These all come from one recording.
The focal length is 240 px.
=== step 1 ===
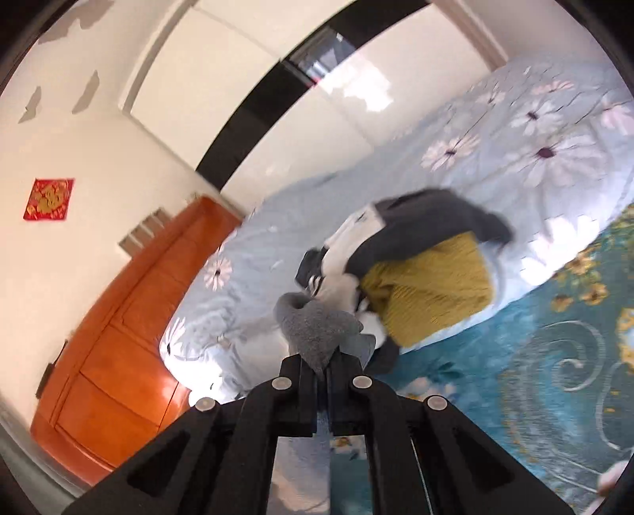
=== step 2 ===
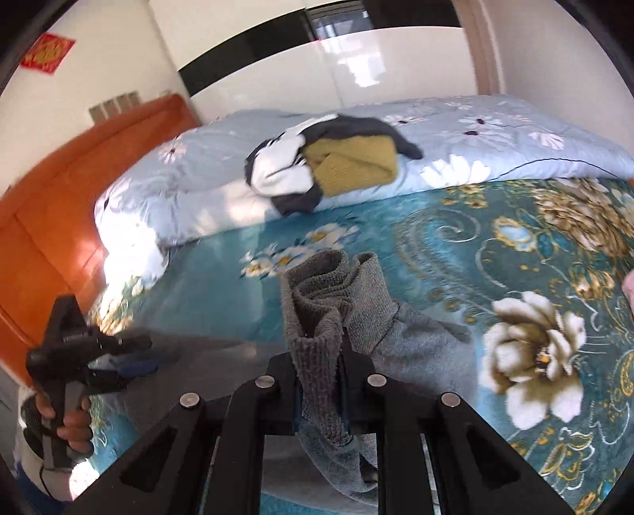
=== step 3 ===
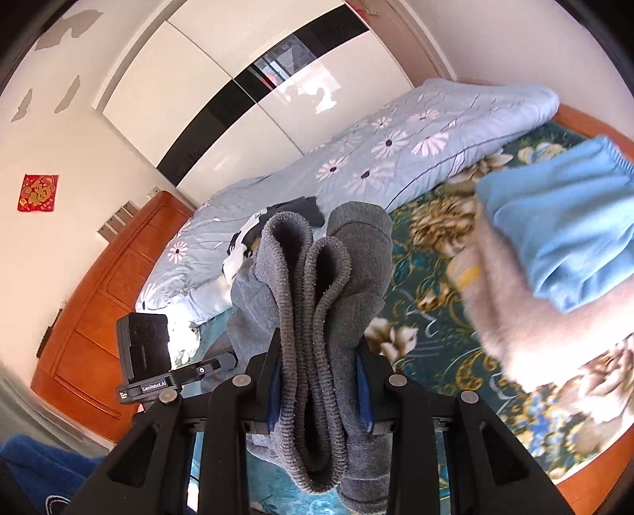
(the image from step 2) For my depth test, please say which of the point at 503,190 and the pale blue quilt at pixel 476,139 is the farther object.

the pale blue quilt at pixel 476,139

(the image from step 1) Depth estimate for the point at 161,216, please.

approximately 1.300 m

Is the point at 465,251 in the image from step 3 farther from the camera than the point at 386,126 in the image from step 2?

nope

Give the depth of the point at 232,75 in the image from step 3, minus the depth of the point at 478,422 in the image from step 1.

1.100 m

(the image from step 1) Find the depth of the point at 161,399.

approximately 0.716 m

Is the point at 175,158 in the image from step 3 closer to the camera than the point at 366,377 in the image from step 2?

nope

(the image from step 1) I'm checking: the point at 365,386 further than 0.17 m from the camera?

nope

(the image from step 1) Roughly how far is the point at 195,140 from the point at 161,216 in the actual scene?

approximately 0.673 m

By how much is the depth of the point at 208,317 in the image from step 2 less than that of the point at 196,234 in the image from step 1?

0.883 m

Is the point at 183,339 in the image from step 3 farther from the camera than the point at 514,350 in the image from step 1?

yep

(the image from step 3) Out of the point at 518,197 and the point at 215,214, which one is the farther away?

the point at 215,214

